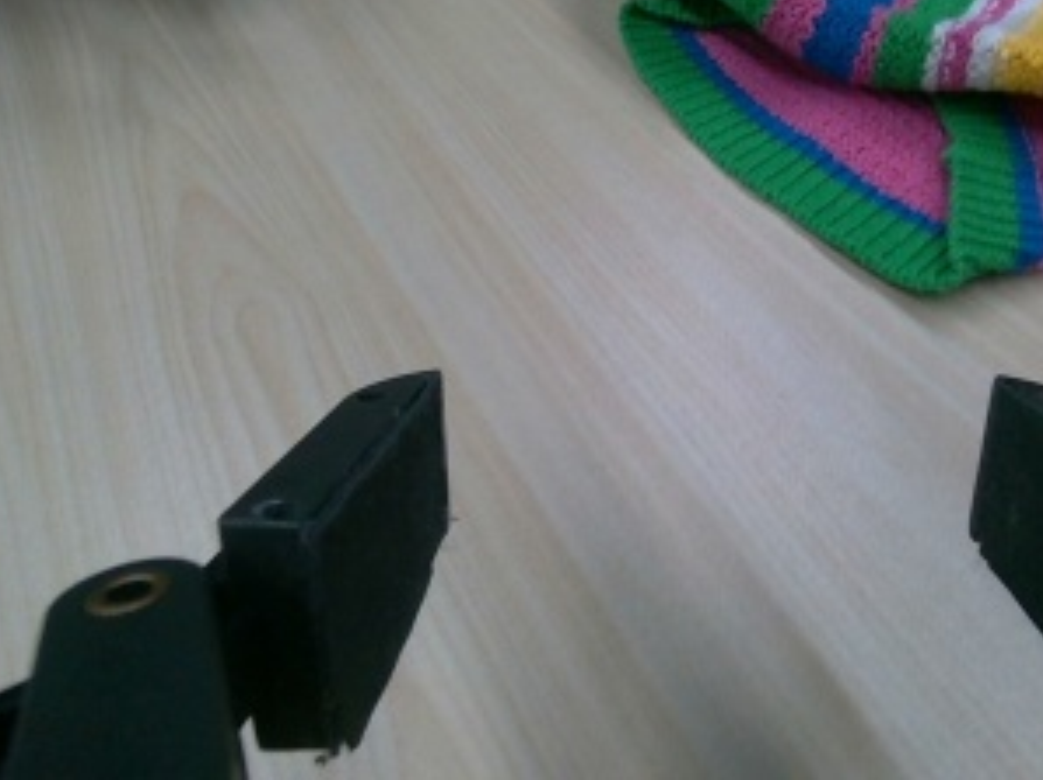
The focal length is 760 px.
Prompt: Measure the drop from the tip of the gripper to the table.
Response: The tool tip's height over the table is 49 millimetres.

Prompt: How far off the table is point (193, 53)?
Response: Relative to the table, the height of point (193, 53) is 0 millimetres.

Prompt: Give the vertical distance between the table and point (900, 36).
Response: Measured up from the table, point (900, 36) is at 22 millimetres.

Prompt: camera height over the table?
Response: The lens's height over the table is 146 millimetres.

